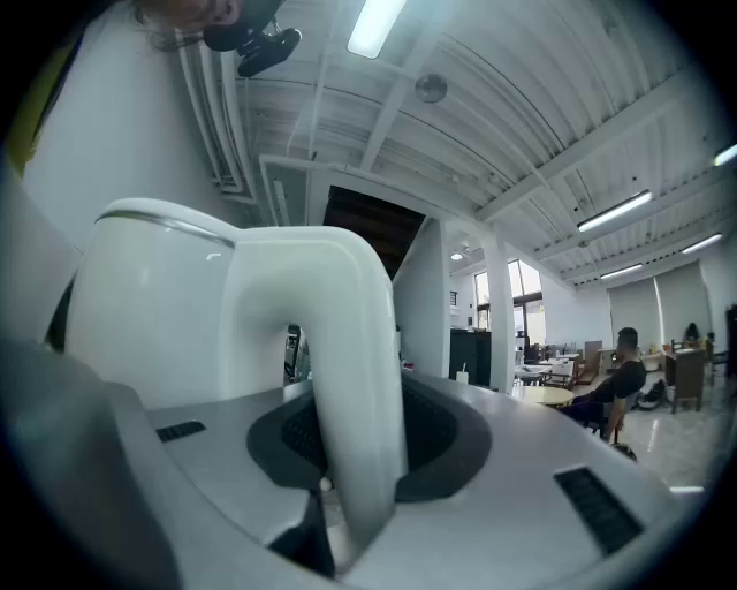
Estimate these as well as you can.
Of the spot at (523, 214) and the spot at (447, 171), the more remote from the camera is the spot at (523, 214).
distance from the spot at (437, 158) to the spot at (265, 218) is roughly 2.6 m
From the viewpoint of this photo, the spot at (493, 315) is 2.1 m away.
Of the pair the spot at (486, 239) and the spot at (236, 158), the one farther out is the spot at (486, 239).
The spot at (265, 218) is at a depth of 2.5 m.
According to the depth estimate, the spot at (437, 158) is 1.5 m from the camera.
